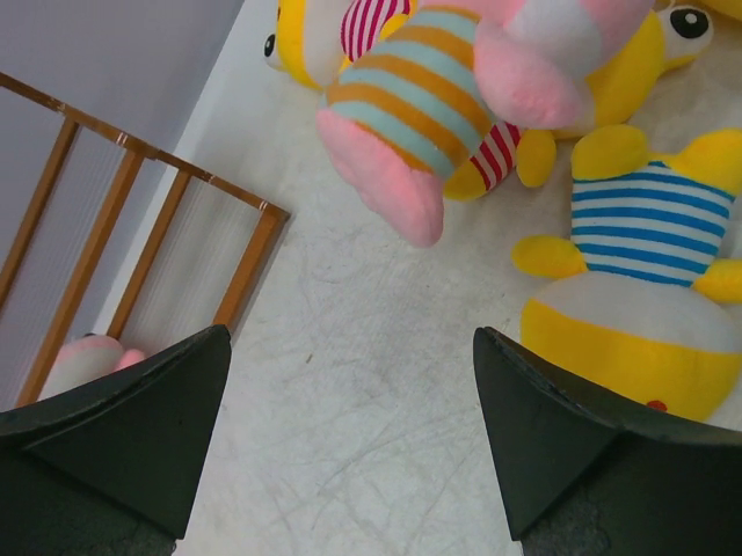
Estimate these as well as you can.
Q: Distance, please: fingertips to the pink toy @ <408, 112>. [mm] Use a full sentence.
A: Right now, the pink toy @ <408, 112> is 99 millimetres from the gripper tips.
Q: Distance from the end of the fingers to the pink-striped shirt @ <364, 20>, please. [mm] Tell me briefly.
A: Distance from the fingertips to the pink-striped shirt @ <364, 20>: 347 millimetres.
